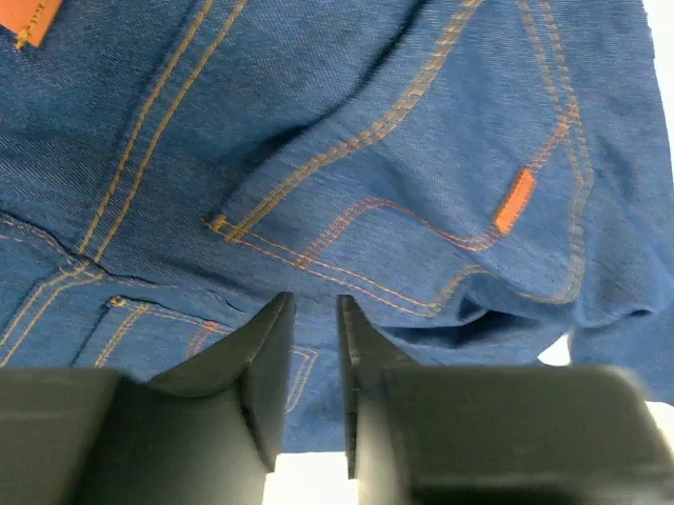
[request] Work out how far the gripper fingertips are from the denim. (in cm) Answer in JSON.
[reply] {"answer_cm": 6.4}
